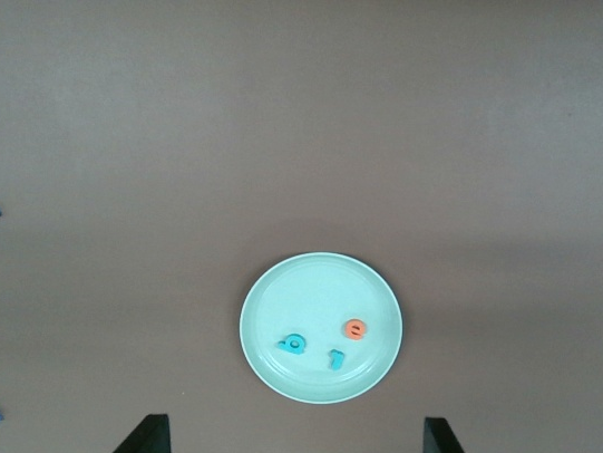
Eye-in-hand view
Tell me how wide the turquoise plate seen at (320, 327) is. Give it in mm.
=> 198 mm or so.
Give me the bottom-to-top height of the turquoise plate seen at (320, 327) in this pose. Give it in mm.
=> It stands 17 mm high.
